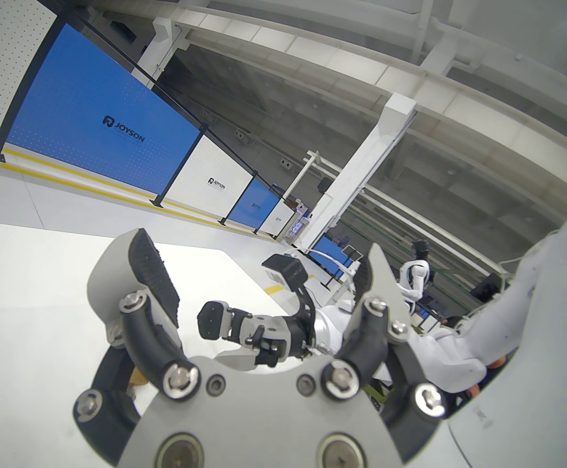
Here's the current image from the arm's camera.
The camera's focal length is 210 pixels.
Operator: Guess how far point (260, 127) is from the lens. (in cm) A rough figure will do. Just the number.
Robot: 859
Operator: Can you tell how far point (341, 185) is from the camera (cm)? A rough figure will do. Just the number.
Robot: 582
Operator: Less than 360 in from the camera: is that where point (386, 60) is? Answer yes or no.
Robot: yes
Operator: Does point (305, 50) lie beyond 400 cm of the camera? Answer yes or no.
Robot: yes
